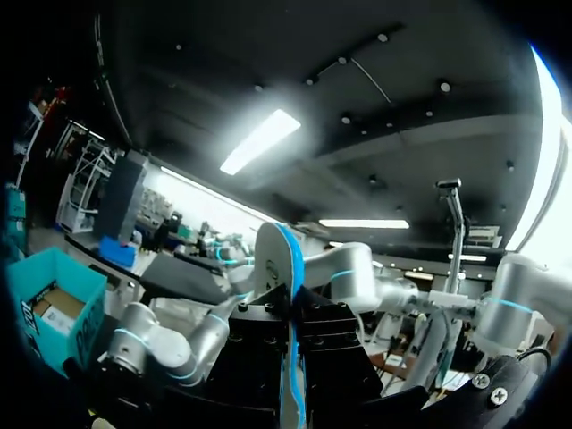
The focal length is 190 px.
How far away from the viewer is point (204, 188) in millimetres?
4656

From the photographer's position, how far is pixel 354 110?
6.412 feet

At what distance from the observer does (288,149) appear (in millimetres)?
3083

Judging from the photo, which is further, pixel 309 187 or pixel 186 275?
pixel 309 187

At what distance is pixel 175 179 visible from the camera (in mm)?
4228

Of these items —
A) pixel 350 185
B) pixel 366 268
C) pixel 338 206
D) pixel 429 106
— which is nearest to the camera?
pixel 366 268

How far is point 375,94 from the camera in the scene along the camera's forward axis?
161.3 centimetres

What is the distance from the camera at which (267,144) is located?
2.091 metres

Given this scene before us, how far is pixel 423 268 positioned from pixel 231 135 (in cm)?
629.8

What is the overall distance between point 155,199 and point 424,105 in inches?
210.01

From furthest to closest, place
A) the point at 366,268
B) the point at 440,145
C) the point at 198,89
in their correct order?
1. the point at 198,89
2. the point at 440,145
3. the point at 366,268

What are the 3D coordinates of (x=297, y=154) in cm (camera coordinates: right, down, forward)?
(9.8, -113.8, 312.2)

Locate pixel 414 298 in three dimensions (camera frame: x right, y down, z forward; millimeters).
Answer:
(464, 294, 560)

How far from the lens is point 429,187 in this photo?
2594mm

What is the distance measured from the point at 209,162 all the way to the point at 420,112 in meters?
4.293

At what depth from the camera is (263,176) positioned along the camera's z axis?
13.043 ft

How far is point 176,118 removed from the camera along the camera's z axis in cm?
279.7

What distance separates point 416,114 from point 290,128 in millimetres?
1435

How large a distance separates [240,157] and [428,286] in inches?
246.26

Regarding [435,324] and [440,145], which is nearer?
[435,324]

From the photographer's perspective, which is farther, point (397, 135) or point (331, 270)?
point (397, 135)

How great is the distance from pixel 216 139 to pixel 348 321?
12.726 ft

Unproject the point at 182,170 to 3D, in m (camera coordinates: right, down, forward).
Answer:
(-2.831, -1.300, 4.215)
